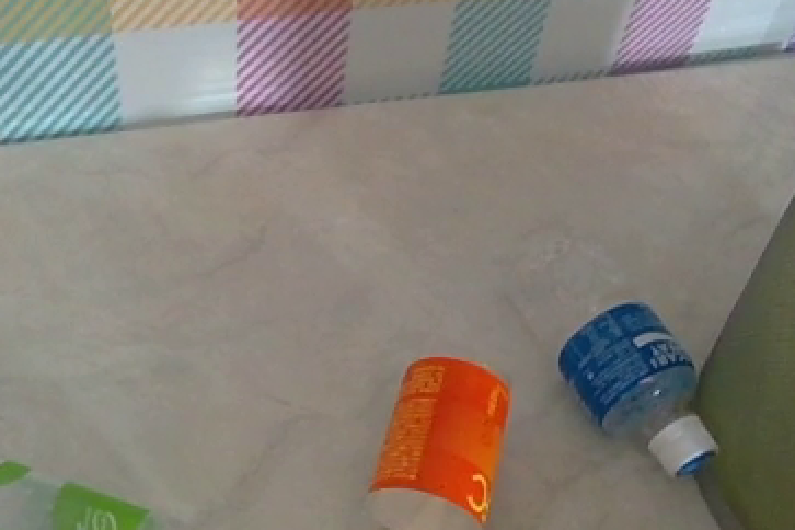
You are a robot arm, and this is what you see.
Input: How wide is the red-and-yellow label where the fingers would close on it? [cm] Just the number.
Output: 5.5
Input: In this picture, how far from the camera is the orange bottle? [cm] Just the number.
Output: 40.5
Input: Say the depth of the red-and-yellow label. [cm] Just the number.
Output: 41.9
